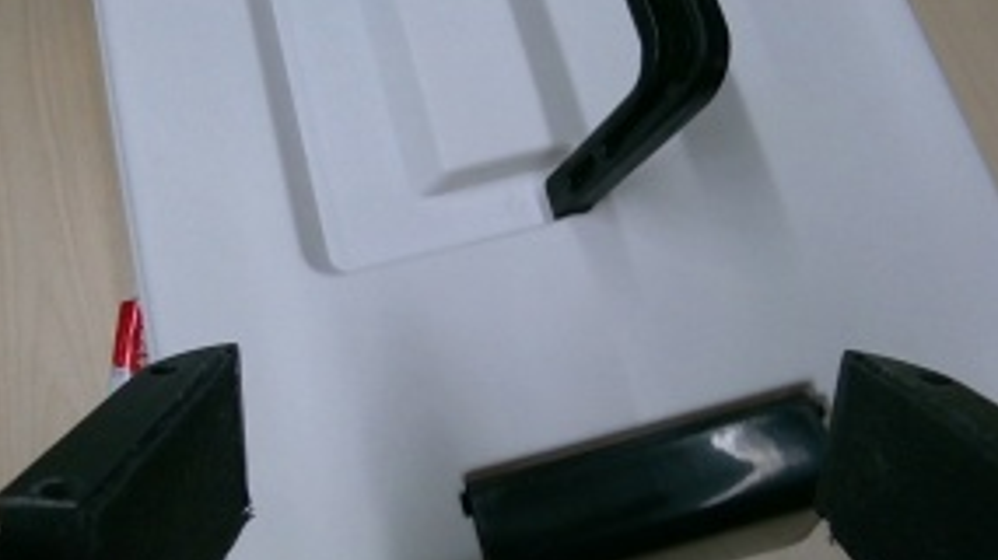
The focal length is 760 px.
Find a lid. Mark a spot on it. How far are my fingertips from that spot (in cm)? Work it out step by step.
Where the fingertips would meet: at (518, 373), depth: about 11.2 cm
Lid: at (418, 330), depth: about 14.8 cm
Ahead = object depth - fingertip depth = 14.8 - 11.2 = 3.6 cm
Right of the fingertips: about -1.7 cm
Down from the fingertips: about -0.6 cm
Straight-line distance = sqrt(ahead^2 + right^2 + down^2) = sqrt(3.6^2 + (-1.7)^2 + (-0.6)^2) = 4.0 cm
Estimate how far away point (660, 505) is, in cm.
14.0
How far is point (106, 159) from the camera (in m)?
0.320
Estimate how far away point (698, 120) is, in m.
0.159
